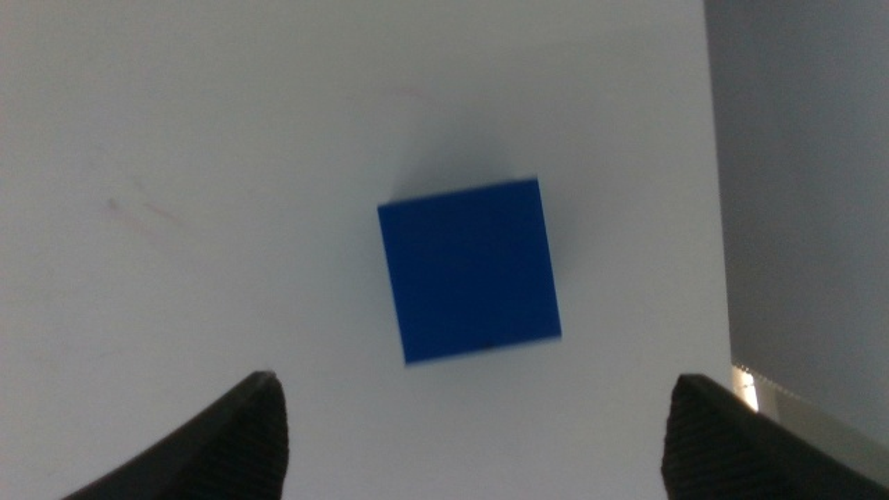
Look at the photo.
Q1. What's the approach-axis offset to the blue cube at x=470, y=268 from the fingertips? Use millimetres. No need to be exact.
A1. Looks like 75 millimeters.

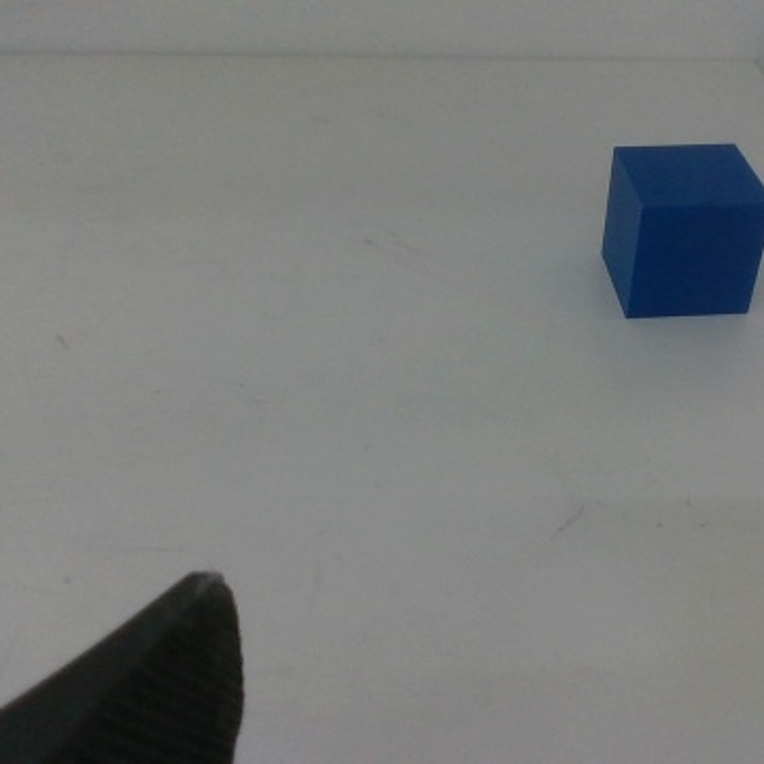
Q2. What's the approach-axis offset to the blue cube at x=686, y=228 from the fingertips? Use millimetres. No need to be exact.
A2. Looks like 256 millimeters.

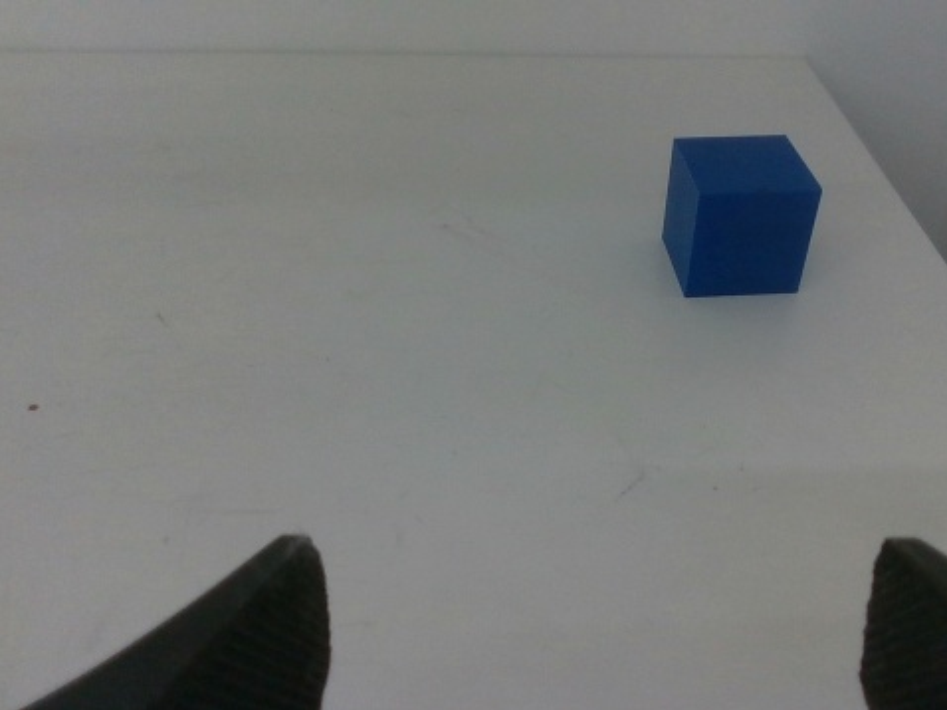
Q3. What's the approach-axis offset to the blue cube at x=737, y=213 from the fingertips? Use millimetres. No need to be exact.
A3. Looks like 257 millimeters.

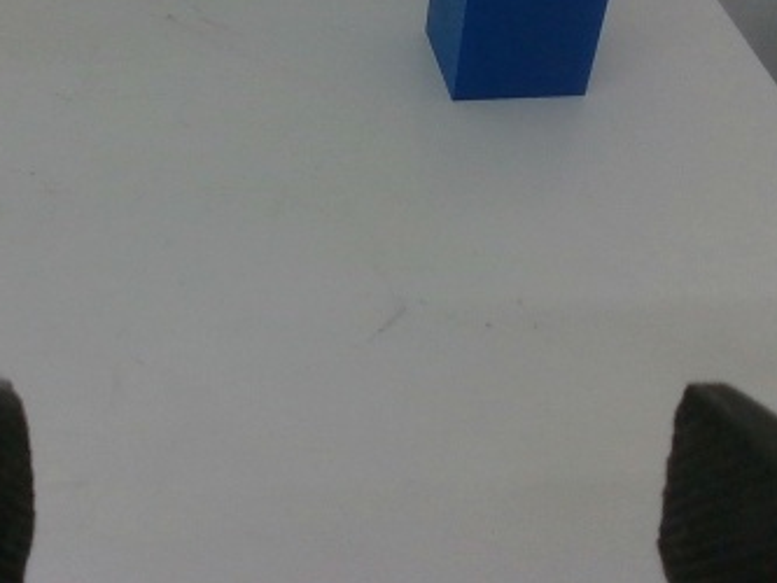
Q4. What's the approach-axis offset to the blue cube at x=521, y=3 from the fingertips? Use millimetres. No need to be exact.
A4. Looks like 258 millimeters.

